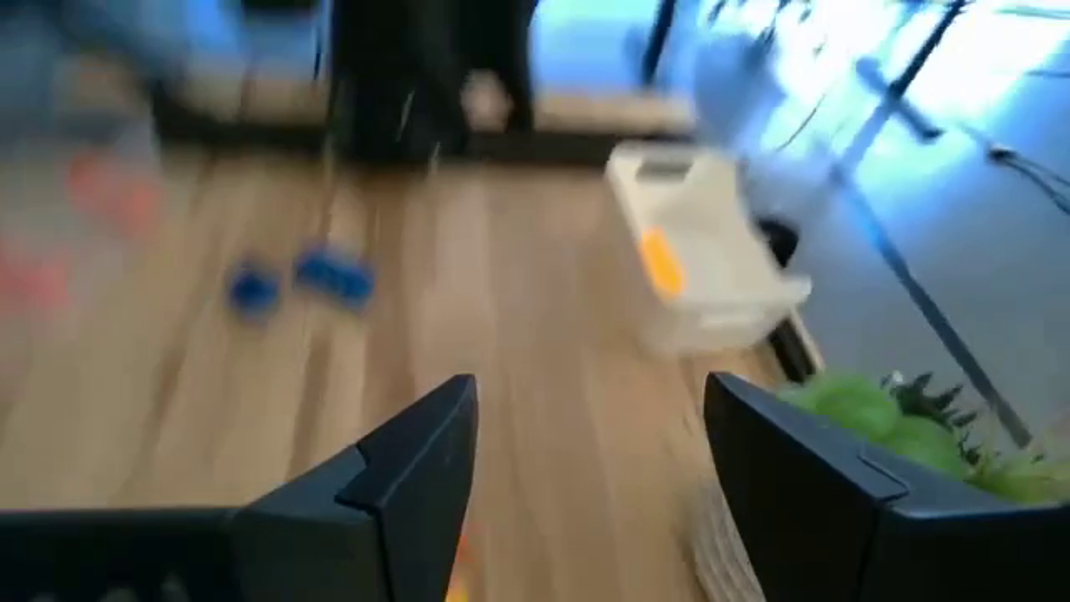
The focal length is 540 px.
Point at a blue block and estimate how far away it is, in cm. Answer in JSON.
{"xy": [328, 273], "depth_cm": 47.4}
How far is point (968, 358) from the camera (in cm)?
175.1
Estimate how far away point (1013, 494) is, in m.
0.26
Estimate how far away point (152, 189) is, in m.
0.47
